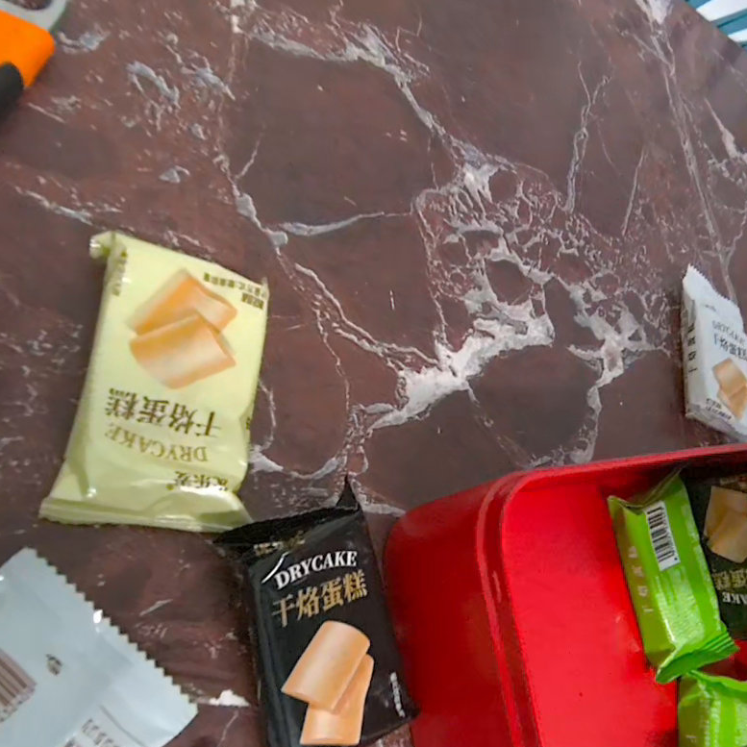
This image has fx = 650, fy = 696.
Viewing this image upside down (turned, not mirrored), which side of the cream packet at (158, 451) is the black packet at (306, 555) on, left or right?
left
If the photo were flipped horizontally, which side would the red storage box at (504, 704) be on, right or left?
left
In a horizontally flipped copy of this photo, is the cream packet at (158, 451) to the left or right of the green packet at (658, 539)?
right
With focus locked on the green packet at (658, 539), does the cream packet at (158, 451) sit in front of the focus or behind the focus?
in front of the focus
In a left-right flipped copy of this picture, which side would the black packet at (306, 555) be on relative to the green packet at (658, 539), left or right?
right
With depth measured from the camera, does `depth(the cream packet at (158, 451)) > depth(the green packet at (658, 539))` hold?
no
